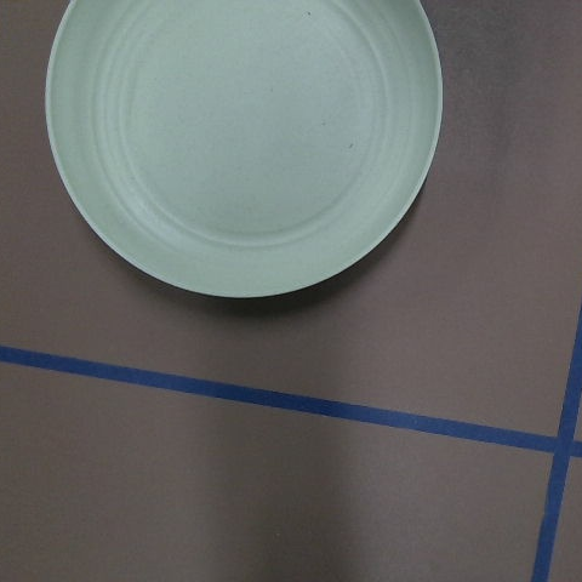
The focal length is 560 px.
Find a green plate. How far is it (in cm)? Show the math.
Pixel: (243, 144)
Edge pixels: (52, 148), (434, 148)
Size in the image = 434 - 52 = 382 px
Real size ≈ 22.1 cm
Distance from the camera = focal length * real size / size in the image = 560 * 22.1 / 382 = 32.4 cm
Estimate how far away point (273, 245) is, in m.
0.34
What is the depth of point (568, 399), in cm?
35.1
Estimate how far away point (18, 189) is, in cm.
35.8
